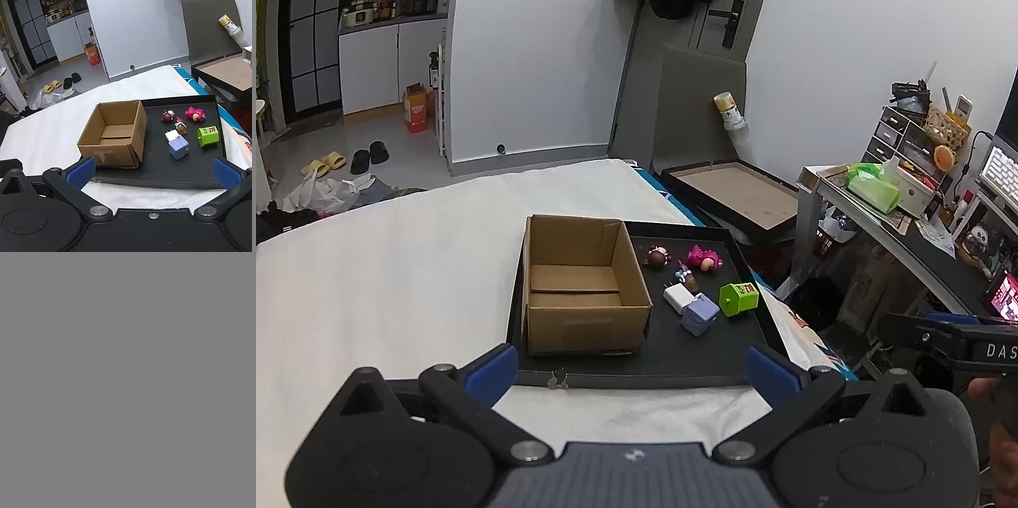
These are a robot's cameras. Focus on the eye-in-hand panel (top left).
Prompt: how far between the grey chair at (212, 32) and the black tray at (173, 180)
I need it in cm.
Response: 89 centimeters.

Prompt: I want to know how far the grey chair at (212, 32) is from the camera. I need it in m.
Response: 0.97 meters.

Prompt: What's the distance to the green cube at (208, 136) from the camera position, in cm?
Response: 49 centimeters.

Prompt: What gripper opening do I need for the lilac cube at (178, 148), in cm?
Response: 6 centimeters.

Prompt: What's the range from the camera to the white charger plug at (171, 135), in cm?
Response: 55 centimeters.

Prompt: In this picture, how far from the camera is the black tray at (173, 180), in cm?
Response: 45 centimeters.

